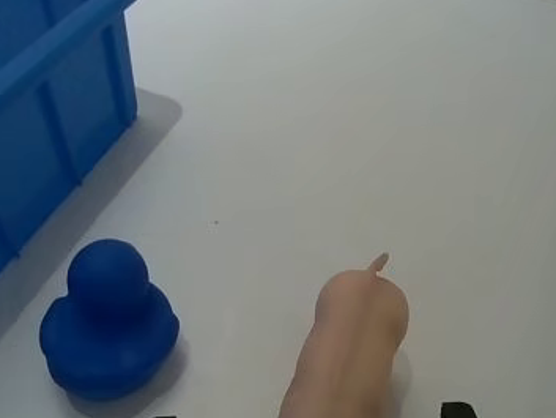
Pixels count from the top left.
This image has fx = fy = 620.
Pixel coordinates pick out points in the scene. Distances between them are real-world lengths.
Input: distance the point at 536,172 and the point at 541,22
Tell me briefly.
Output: Roughly 6.1 inches in a straight line.
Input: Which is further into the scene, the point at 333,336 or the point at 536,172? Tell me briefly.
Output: The farther one is the point at 536,172.
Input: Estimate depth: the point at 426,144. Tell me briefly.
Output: I'd estimate 12.9 inches.
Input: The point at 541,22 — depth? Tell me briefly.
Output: Somewhere near 16.5 inches.
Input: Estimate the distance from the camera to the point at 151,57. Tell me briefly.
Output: Roughly 14.8 inches from the viewpoint.
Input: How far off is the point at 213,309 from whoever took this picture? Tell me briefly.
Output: Its depth is about 9.7 inches.
